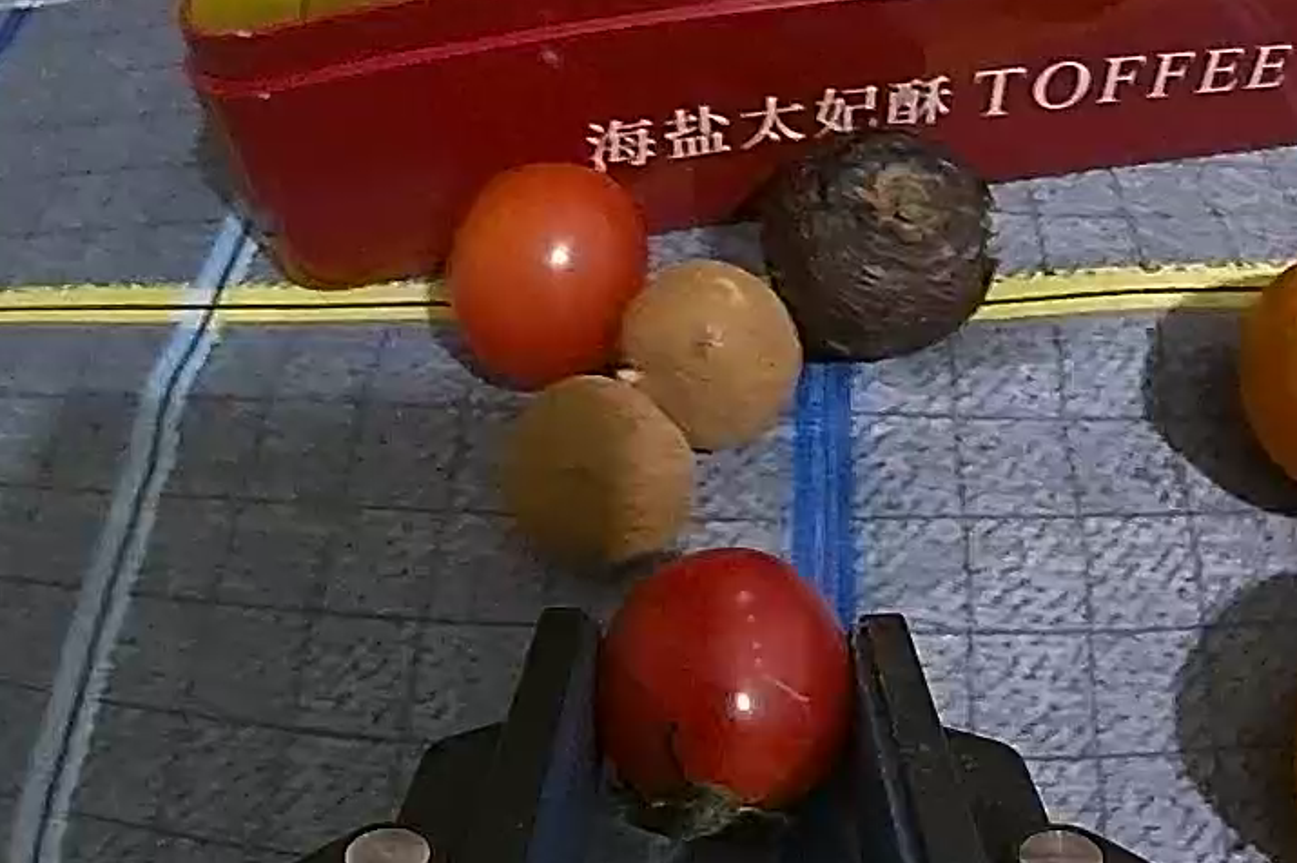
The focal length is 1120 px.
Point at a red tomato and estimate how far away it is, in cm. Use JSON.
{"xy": [554, 251], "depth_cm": 14.8}
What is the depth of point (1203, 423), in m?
0.155
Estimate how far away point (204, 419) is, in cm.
16.4
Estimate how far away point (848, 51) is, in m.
0.160
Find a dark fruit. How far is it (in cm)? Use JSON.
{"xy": [877, 234], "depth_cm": 15.3}
